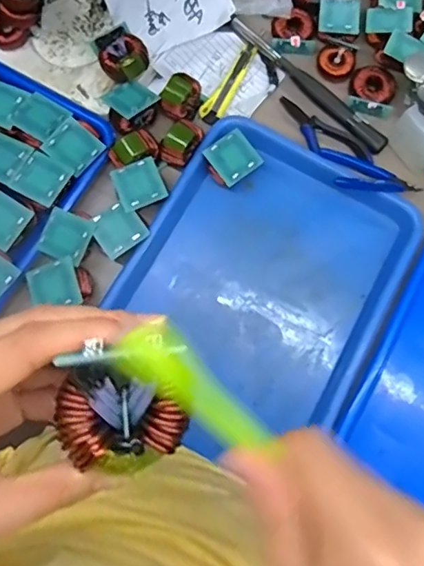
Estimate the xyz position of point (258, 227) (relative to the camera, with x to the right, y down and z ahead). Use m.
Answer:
(0.051, -0.061, 0.566)

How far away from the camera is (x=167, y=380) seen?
0.678ft

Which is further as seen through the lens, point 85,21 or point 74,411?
point 85,21

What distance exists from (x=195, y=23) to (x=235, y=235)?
0.24 metres

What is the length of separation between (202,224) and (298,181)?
0.11 meters

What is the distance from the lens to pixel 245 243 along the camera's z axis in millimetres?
568

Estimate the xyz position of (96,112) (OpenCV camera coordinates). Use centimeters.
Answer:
(-12.7, -18.9, 57.5)

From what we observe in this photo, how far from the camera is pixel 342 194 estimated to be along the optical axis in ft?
1.82

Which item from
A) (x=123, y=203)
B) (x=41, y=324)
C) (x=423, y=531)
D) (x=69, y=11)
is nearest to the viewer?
(x=423, y=531)

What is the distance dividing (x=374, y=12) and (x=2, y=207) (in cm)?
44.7

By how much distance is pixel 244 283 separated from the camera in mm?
566

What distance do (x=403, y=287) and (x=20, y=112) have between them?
432 millimetres

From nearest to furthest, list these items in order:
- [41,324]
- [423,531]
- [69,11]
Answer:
[423,531]
[41,324]
[69,11]

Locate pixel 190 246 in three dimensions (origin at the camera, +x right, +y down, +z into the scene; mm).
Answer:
(-21, -42, 571)

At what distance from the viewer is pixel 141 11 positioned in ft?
1.88

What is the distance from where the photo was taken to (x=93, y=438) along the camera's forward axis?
0.682 ft

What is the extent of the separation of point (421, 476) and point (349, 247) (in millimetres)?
228

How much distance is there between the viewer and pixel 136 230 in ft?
1.78

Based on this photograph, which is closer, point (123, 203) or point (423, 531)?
point (423, 531)

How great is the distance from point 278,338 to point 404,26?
362mm

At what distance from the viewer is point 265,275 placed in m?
0.56

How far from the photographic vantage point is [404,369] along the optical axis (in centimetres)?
54.0

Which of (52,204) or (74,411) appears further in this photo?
(52,204)
